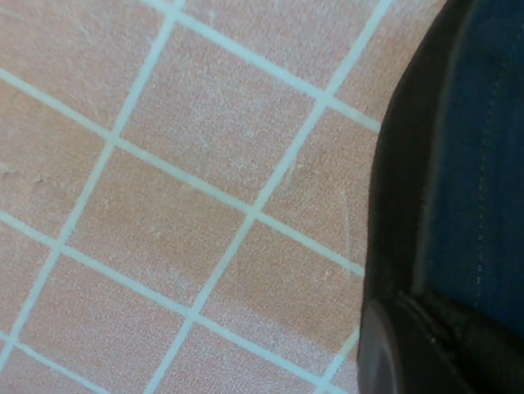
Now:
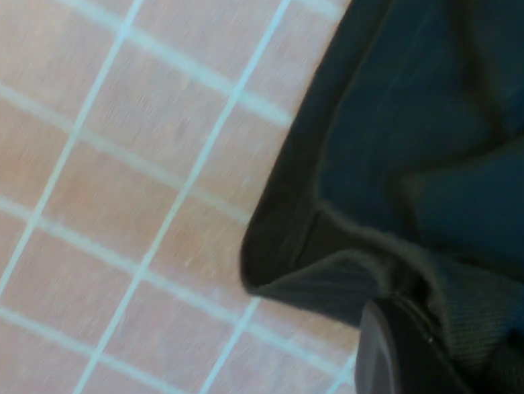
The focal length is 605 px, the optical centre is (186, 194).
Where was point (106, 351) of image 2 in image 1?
[261, 215]
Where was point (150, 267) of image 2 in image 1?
[337, 95]
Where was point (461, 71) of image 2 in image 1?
out of view
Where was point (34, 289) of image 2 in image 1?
[168, 121]
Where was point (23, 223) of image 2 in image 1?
[158, 21]
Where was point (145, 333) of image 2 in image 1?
[320, 193]
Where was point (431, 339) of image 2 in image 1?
on the gripper
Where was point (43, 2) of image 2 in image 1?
out of view
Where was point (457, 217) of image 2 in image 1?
out of view
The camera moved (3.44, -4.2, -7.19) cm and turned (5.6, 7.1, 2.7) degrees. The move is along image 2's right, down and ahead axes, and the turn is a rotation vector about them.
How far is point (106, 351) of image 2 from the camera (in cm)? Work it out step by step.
Match in image 1: (261, 215)
Lens distortion: small
With the camera's turn undone = (261, 215) rotated by (-5.6, -7.1, -2.7) degrees = (188, 272)
Shift in x = 188 - 106 = 82 px
Pixels from centre = 188 - 186 = 2 px
Depth = (focal length * move right - pixels from centre * move ahead) / shift = (605 * 3.44 - 2 * (-7.19)) / 82 = (2081.2 - (-14.38)) / 82 = 2095.58 / 82 = 25.6 cm
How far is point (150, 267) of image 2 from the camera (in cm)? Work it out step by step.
Match in image 1: (337, 95)
Lens distortion: small
With the camera's turn undone = (337, 95) rotated by (-5.6, -7.1, -2.7) degrees = (255, 151)
Shift in y = 151 - 267 = -116 px
Pixels from centre = 151 - 194 = -43 px
Depth = (focal length * move down - pixels from centre * move ahead) / shift = (605 * (-4.2) - (-43) * (-7.19)) / (-116) = (-2541 - 309.17) / (-116) = -2850.17 / (-116) = 24.6 cm
